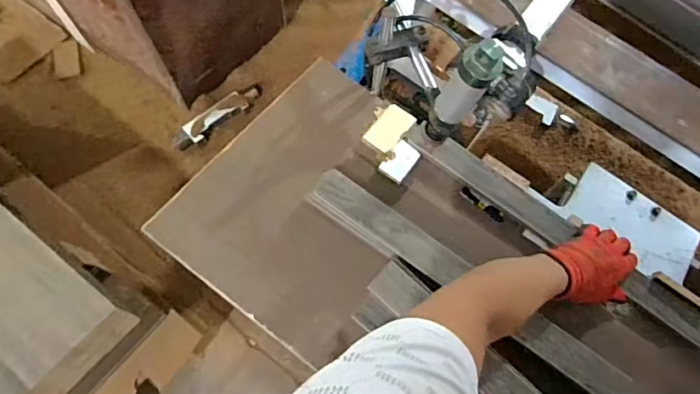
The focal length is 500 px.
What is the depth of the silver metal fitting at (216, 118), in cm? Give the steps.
Edges: (174, 147), (260, 85)
Physical span ≈ 33.6 cm
Span in pixels = √((260 − 174)² + (147 − 85)²) = 106 px
Depth = focal length × physical span ÷ span in pixels = 500 × 33.6 ÷ 106 = 158.5 cm
